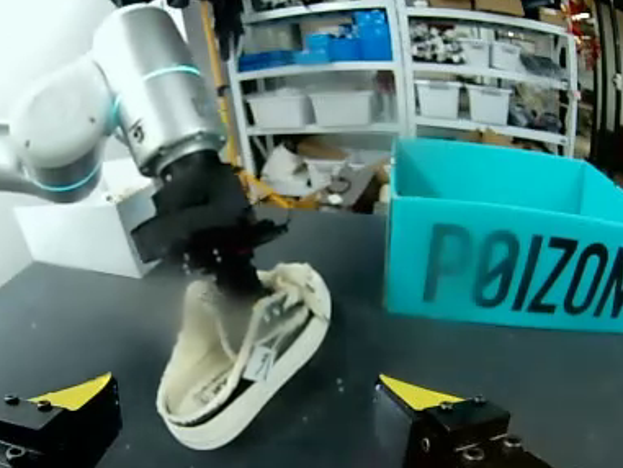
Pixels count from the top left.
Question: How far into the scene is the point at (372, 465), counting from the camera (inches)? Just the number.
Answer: 9.7

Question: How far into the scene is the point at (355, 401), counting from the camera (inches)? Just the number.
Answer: 12.2

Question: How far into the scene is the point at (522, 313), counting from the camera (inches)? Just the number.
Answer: 14.4

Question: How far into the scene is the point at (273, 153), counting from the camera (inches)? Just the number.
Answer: 108.1

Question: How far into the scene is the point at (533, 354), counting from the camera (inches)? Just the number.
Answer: 13.2

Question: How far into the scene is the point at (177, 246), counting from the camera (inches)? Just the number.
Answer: 10.2

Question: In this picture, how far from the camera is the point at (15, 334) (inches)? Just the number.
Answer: 15.4

